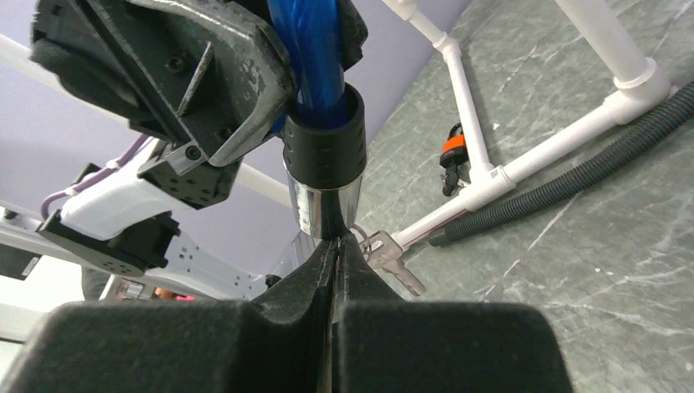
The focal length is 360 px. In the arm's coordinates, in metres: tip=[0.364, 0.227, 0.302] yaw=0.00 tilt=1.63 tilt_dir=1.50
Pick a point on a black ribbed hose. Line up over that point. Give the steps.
Black ribbed hose: at (656, 124)
Spot straight below the gripper: (634, 384)
Error right in the image: about 0.128 m
Error up in the image: about 0.186 m
Image right, in the arm's axes = (cos(yaw), sin(yaw)) = (cos(0.00), sin(0.00)) = (1.000, 0.000)
Image up, in the arm's axes = (-sin(yaw), cos(yaw)) = (0.000, 1.000)
Move = error right * image right + error up * image up = 0.128 * (1.000, 0.000) + 0.186 * (0.000, 1.000) = (0.128, 0.186) m
New position = tip + move = (0.364, 0.227) + (0.128, 0.186) = (0.492, 0.413) m
Distance to move = sqrt(0.128^2 + 0.186^2) = 0.226 m
Already lined up (within 0.02 m)? 0.226 >= 0.02, so no
